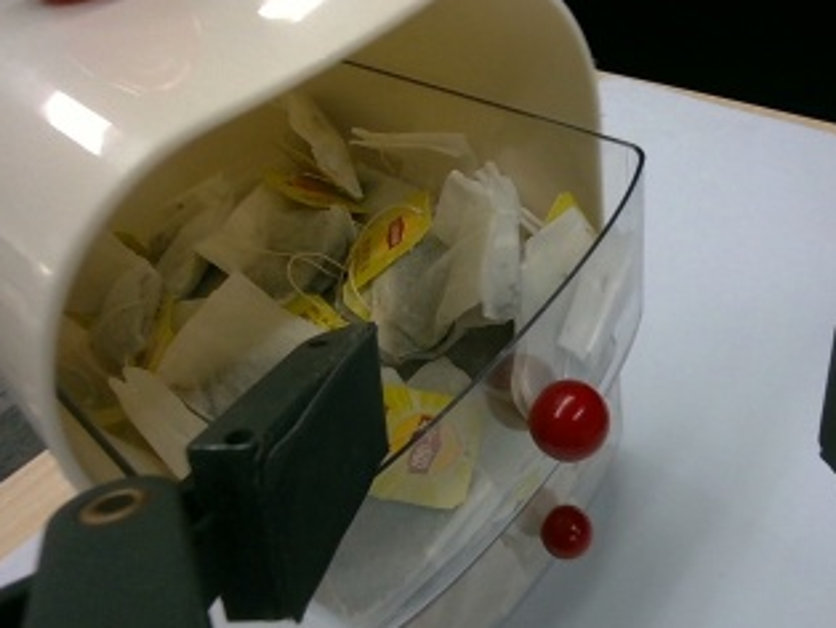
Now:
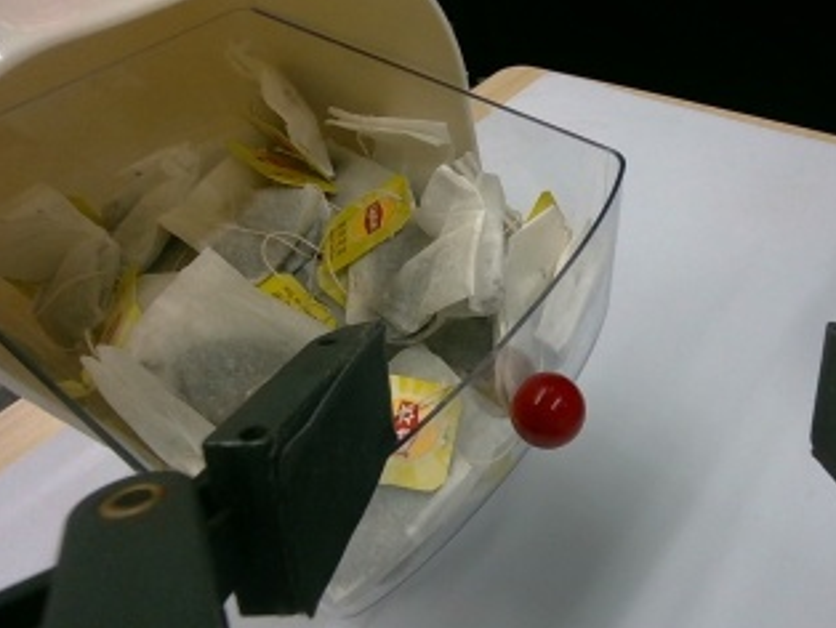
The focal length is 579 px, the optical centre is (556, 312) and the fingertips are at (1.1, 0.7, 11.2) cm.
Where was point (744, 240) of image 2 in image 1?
[834, 264]
